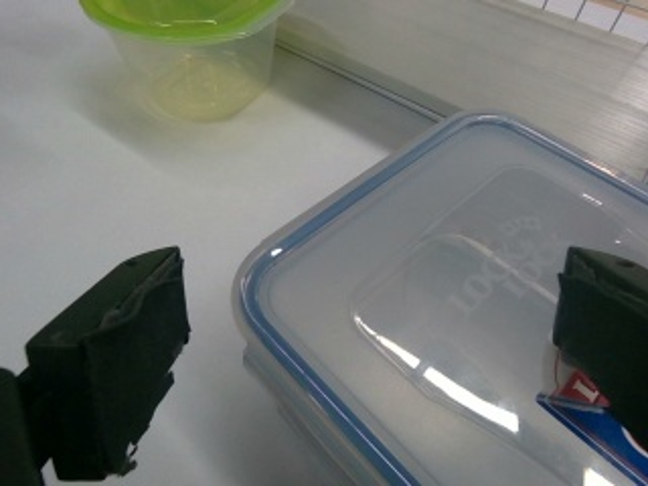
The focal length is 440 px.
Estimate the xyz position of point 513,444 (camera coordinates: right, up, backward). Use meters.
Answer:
(0.067, -0.072, -0.154)

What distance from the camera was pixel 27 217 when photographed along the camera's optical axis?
0.707 feet

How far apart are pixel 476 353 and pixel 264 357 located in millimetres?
84

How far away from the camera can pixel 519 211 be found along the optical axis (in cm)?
21.3

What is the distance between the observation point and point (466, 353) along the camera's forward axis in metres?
0.174

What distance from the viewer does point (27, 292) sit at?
19.1 centimetres

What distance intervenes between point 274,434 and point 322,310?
2.01 inches

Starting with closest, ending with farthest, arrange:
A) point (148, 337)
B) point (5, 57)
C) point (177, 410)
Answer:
1. point (148, 337)
2. point (177, 410)
3. point (5, 57)

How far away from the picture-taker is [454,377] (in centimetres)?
16.8

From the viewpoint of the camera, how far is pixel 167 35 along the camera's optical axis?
20.0 cm

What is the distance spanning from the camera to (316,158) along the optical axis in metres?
0.244

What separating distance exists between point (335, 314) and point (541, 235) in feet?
0.352

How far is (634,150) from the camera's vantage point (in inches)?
8.94

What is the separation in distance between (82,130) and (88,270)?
10.1 centimetres

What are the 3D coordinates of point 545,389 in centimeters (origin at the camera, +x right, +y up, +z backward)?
(8.4, -5.6, -16.4)

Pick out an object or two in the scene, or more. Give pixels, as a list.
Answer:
- clear blue-rimmed lunch box (470, 304)

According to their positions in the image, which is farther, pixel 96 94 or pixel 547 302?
pixel 96 94

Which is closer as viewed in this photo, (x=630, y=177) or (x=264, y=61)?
(x=630, y=177)
